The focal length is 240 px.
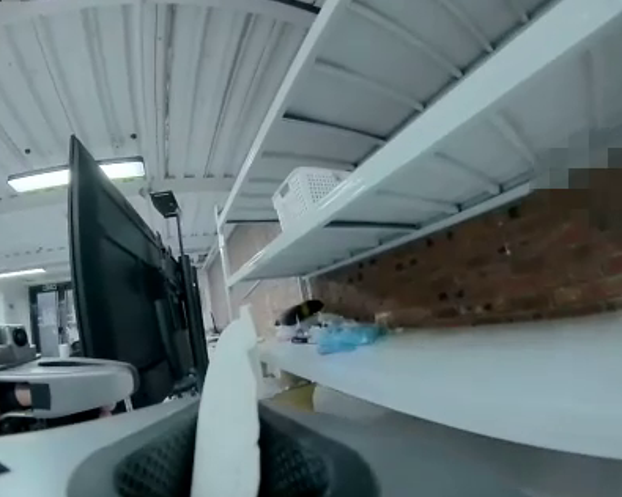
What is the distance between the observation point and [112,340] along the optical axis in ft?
1.125

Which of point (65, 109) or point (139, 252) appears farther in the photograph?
point (65, 109)

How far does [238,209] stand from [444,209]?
110.5 cm

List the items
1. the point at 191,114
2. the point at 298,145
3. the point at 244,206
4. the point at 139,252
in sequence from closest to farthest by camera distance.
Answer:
1. the point at 139,252
2. the point at 298,145
3. the point at 244,206
4. the point at 191,114

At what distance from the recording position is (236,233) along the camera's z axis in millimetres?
3285

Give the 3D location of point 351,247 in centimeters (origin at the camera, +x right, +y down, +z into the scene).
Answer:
(19.1, -0.5, 115.0)

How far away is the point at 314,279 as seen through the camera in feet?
5.877

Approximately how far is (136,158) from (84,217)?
5.047 feet

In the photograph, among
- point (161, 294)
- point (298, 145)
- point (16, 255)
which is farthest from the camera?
point (16, 255)

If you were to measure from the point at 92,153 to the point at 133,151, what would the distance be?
15.38 inches

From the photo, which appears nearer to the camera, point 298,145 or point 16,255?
point 298,145

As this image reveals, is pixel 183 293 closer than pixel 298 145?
Yes

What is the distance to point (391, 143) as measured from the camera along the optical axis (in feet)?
1.362

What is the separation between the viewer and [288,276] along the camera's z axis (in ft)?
5.417

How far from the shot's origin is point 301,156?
3.628 ft

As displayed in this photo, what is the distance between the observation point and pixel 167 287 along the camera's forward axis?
777 mm

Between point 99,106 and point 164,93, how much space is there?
0.505 meters

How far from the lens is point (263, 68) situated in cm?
156.0

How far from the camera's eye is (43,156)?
3.963ft

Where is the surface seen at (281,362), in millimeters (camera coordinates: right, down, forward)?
(-94, 422, 818)

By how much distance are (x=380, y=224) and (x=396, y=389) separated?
0.591 metres

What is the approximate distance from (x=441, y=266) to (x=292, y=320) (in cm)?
83.8

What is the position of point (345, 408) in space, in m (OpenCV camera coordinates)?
(0.242, 0.871, 1.189)
